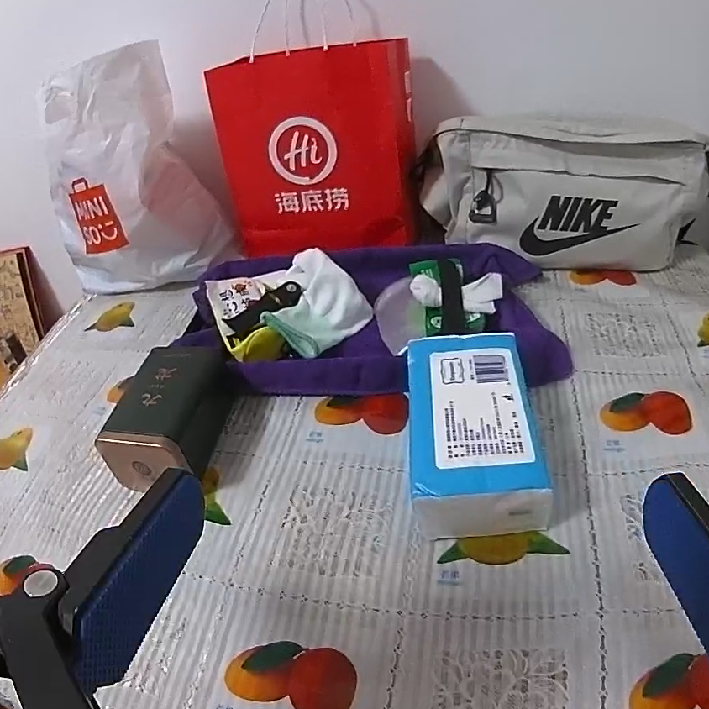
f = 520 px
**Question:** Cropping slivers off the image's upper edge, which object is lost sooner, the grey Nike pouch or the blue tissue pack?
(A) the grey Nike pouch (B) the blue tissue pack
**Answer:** (A)

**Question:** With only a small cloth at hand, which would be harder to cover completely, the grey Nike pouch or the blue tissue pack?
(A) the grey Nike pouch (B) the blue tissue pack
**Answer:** (A)

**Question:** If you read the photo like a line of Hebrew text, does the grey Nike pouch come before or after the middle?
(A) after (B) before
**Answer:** (B)

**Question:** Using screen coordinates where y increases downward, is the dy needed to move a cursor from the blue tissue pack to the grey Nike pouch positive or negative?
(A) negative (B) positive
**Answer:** (A)

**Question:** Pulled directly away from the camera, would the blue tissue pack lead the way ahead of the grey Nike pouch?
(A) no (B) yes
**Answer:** (A)

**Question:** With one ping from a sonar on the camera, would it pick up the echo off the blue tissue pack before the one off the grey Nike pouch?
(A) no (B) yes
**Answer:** (B)

